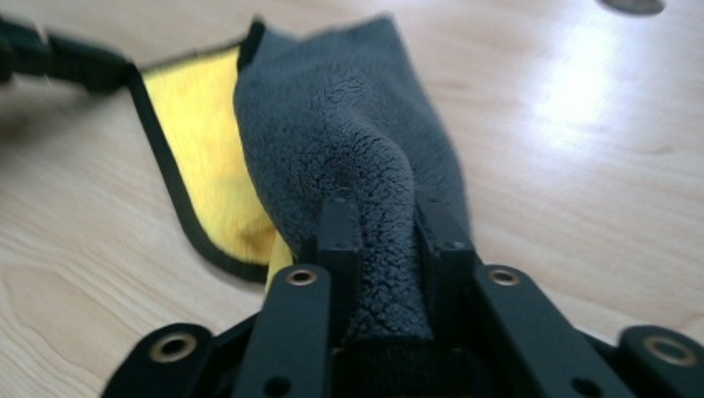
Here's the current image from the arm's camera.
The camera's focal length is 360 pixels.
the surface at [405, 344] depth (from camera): 0.079 m
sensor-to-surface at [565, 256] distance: 0.166 m
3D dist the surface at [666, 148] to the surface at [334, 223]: 0.215 m
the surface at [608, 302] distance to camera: 0.153 m
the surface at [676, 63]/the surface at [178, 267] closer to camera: the surface at [178, 267]
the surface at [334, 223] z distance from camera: 0.086 m
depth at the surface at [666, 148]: 0.199 m
